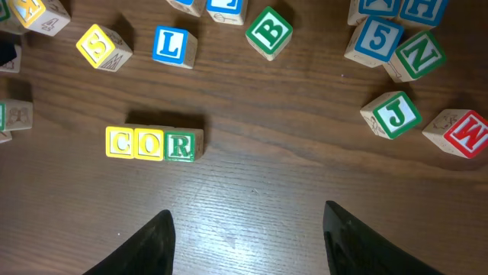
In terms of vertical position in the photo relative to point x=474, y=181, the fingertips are further down.
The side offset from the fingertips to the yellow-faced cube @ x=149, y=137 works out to 0.087 meters to the left.
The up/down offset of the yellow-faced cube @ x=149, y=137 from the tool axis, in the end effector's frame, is 0.027 meters down.
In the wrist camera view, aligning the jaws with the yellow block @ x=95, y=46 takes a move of 0.137 meters to the left and 0.052 meters up.
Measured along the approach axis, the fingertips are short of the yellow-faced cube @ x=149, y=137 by 0.140 meters.
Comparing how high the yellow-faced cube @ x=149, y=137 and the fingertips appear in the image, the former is higher.
